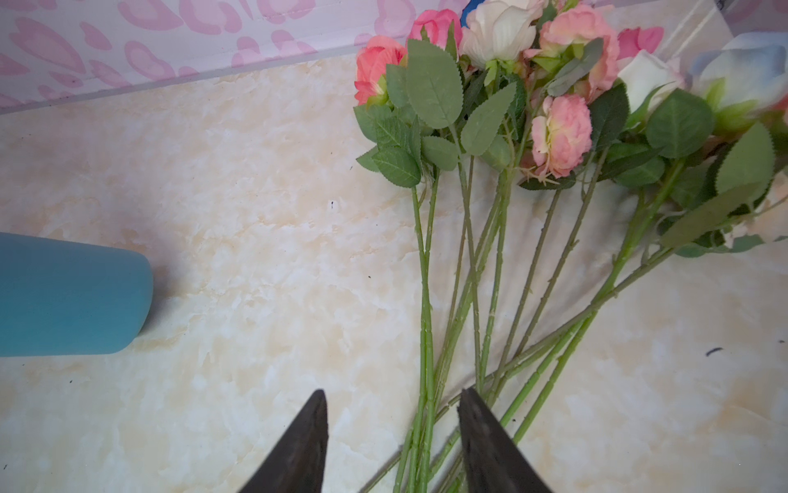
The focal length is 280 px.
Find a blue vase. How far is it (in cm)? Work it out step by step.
Position in the image: (75, 290)
Edges: (76, 243), (76, 354)
Apparent size = 354 − 243 = 111 px
Real size ≈ 9.2 cm
Distance from the camera = focal length × real size / apparent size = 280 × 9.2 / 111 = 23.2 cm
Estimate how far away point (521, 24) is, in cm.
24.1
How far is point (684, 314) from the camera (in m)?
0.239
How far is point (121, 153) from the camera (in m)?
0.387
